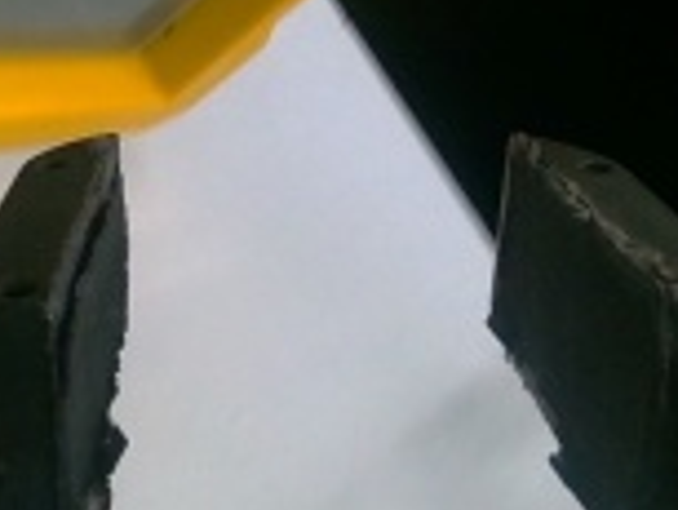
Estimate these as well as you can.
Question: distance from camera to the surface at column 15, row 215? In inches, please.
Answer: 3.3 inches

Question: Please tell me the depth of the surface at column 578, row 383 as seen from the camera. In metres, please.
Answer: 0.089 metres

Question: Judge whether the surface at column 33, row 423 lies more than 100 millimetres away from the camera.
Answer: no

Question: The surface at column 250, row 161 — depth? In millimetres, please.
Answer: 302 millimetres

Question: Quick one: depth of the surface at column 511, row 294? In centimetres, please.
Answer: 10.2 centimetres

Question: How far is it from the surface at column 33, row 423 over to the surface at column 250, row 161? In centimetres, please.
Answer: 23.2 centimetres

